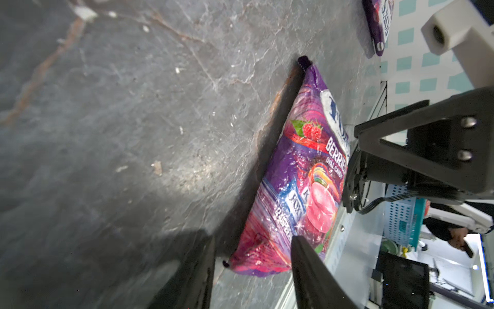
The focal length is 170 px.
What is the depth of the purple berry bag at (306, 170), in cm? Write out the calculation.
Physical size ≈ 13.7 cm
Opposite edges: (271, 274), (332, 97)
Size in pixels = √((332 - 271)² + (274 - 97)²) = 187 px
Distance = focal length · physical size / size in pixels = 170 · 13.7 / 187 = 12.5 cm
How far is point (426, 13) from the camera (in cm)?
38.8
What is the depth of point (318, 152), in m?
0.133
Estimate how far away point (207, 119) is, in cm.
9.0
